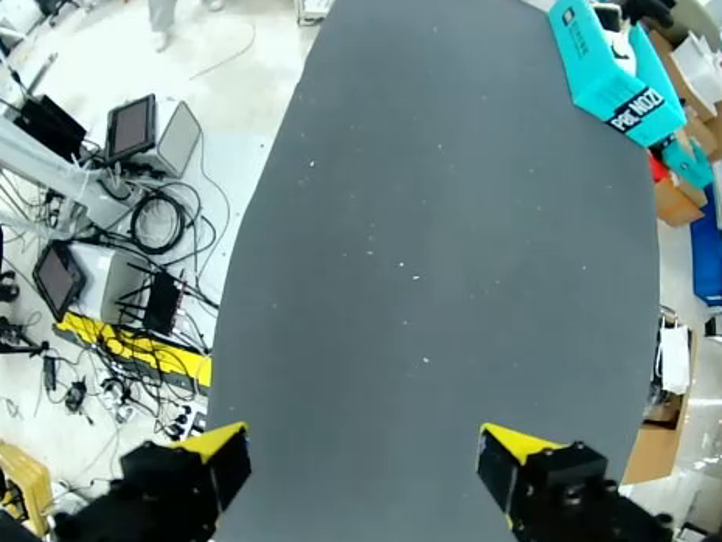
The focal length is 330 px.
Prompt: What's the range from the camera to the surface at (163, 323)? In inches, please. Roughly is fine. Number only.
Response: 38

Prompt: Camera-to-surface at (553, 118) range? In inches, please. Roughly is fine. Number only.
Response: 18

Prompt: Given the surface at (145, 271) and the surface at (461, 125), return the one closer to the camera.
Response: surface at (461, 125)

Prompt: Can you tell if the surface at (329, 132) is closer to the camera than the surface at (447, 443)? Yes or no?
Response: no

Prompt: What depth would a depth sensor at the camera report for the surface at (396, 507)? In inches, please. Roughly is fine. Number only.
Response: 13

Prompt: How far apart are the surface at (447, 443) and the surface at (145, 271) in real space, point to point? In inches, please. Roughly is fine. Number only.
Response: 41

